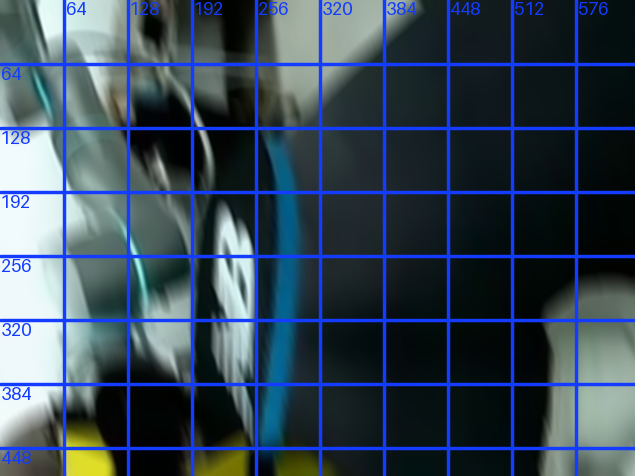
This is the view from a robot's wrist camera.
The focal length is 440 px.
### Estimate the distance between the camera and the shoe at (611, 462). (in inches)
9.3

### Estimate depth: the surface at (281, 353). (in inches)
3.9

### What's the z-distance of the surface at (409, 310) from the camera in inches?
20.5

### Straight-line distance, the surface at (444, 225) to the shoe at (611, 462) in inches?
11.8

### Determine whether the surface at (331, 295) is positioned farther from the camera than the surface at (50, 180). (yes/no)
no

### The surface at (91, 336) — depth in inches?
15.3

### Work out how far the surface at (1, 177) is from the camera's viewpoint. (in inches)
99.9

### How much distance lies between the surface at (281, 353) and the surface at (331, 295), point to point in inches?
23.7

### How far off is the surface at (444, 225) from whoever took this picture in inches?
18.4

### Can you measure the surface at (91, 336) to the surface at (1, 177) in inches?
118.8

